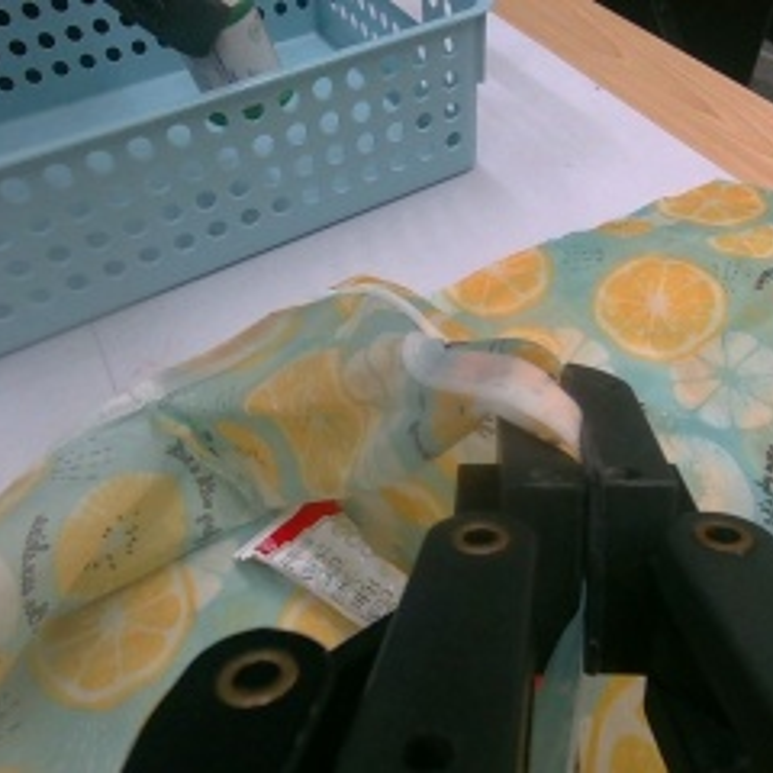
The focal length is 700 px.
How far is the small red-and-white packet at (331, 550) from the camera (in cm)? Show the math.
Physical span ~ 2.3 cm
Edge pixels: (309, 591), (348, 521)
Span in pixels = sqrt((348 - 309)**2 + (591 - 521)**2) = 80 px
Depth = focal length * physical span / span in pixels = 700 * 2.3 / 80 = 20.1 cm
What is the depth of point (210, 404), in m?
0.202
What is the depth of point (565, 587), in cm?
8.3
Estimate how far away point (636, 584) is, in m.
0.080
